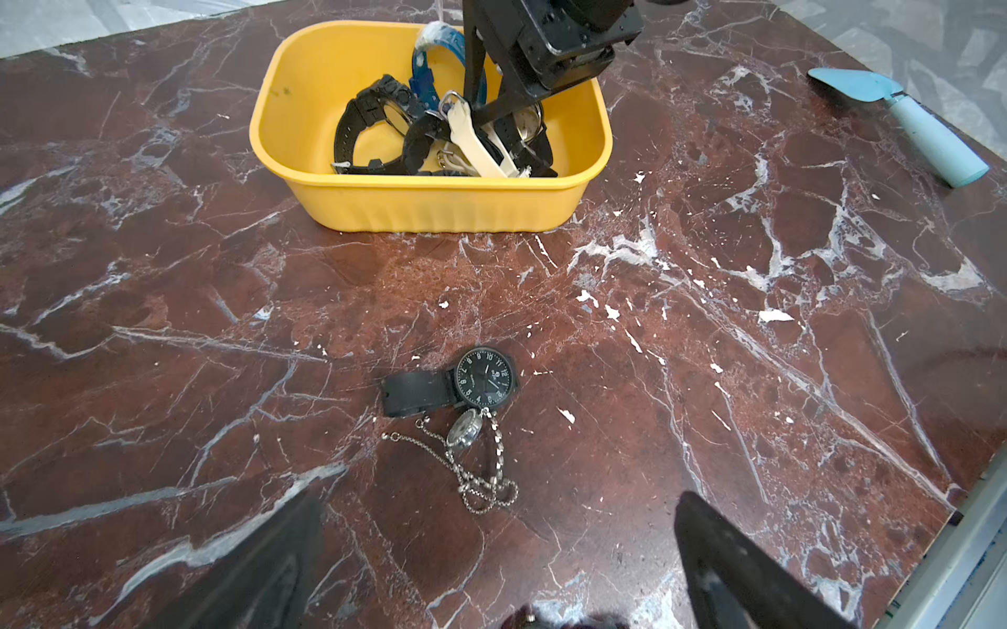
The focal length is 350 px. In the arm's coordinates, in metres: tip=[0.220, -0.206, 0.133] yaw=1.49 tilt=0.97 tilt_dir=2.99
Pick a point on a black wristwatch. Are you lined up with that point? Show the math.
Black wristwatch: pixel (480, 383)
Spot straight below the gripper: (481, 514)
Error right in the image ≈ -0.002 m
Error up in the image ≈ 0.070 m
Image right, in the arm's axes = (cos(yaw), sin(yaw)) = (cos(1.49), sin(1.49)) = (0.081, 0.997)
Image up, in the arm's axes = (-sin(yaw), cos(yaw)) = (-0.997, 0.081)
Move = error right * image right + error up * image up = -0.002 * (0.081, 0.997) + 0.070 * (-0.997, 0.081) = (-0.070, 0.004) m
New position = tip + move = (0.220, -0.206) + (-0.070, 0.004) = (0.150, -0.202) m
Length of the move = sqrt((-0.070)^2 + 0.004^2) = 0.070 m
Lined up (within 0.02 m)? 0.070 >= 0.02, so no
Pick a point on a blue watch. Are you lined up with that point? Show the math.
Blue watch: pixel (438, 33)
Spot straight below the gripper: (481, 514)
Error right in the image ≈ -0.043 m
Error up in the image ≈ 0.303 m
Image right, in the arm's axes = (cos(yaw), sin(yaw)) = (cos(1.49), sin(1.49)) = (0.081, 0.997)
Image up, in the arm's axes = (-sin(yaw), cos(yaw)) = (-0.997, 0.081)
Move = error right * image right + error up * image up = -0.043 * (0.081, 0.997) + 0.303 * (-0.997, 0.081) = (-0.306, -0.018) m
New position = tip + move = (0.220, -0.206) + (-0.306, -0.018) = (-0.086, -0.224) m
Length of the move = sqrt((-0.306)^2 + (-0.018)^2) = 0.307 m
Lined up (within 0.02 m)? 0.307 >= 0.02, so no
